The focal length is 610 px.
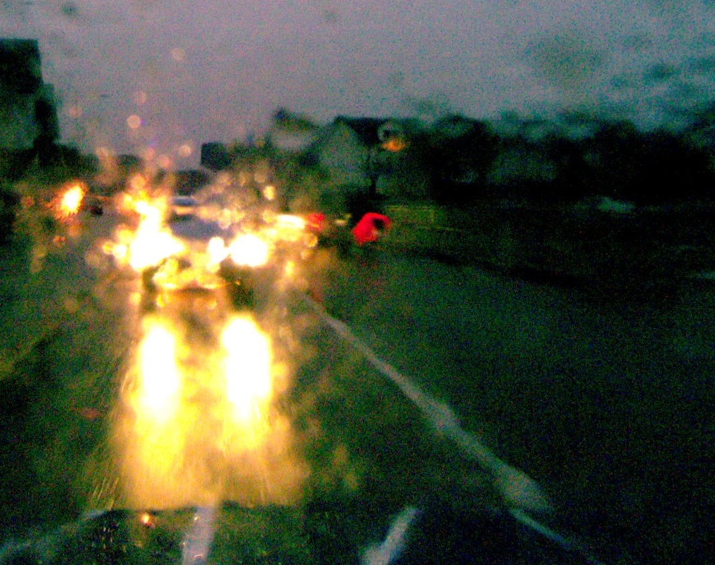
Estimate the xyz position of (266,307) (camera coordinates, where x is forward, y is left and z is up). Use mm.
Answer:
(9012, 1398, -373)

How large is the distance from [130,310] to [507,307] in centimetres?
539

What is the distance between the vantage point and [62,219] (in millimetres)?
26465

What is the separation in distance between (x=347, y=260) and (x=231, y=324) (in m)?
7.56

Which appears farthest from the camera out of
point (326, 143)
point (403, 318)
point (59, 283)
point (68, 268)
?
point (326, 143)

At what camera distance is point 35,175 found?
25578 mm

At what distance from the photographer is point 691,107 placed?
51458mm

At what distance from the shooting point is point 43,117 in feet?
120

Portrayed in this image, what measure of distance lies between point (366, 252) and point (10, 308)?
8.13 meters

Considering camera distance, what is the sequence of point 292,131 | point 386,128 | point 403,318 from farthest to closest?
point 292,131, point 386,128, point 403,318

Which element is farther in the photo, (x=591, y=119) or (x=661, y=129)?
(x=661, y=129)

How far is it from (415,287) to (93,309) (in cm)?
545

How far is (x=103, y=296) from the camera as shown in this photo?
33.1 feet

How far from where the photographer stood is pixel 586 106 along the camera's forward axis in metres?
28.4

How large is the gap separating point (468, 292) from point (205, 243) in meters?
4.34

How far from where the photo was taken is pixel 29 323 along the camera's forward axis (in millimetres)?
7370

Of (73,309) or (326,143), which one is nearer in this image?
(73,309)

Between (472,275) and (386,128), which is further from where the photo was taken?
(386,128)

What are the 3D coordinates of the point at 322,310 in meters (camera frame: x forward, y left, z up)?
(8.93, 0.58, -0.39)

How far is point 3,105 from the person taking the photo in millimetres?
27051

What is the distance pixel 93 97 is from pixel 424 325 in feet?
119

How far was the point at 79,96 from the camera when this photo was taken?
119 feet

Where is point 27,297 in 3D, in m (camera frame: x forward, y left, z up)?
(9.02, 5.34, -0.32)
